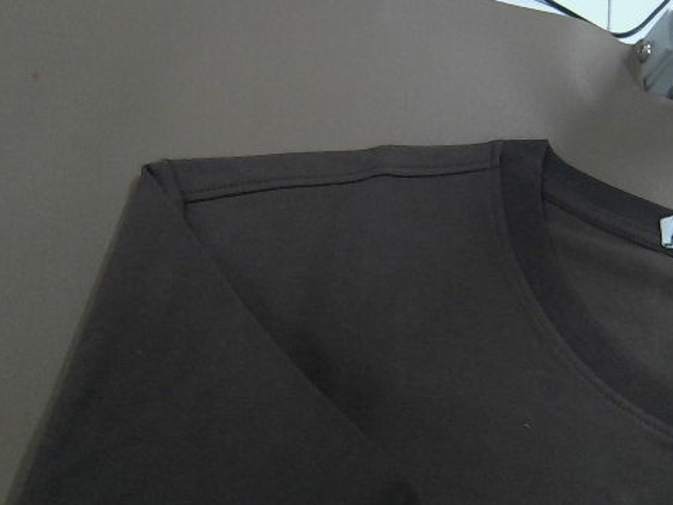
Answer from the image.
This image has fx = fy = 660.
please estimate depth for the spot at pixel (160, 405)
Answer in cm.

That's 21.1 centimetres.

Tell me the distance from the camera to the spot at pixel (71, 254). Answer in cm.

Roughly 22.9 centimetres from the viewpoint.

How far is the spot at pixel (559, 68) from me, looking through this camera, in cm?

Around 30.2 centimetres.

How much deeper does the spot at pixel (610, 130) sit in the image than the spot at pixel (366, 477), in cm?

Looks like 8.5 centimetres.

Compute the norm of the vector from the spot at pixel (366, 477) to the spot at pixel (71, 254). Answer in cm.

Around 12.4 centimetres.

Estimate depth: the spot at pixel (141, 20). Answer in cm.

About 27.6 centimetres.

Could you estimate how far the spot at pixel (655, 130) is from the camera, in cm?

About 29.6 centimetres.

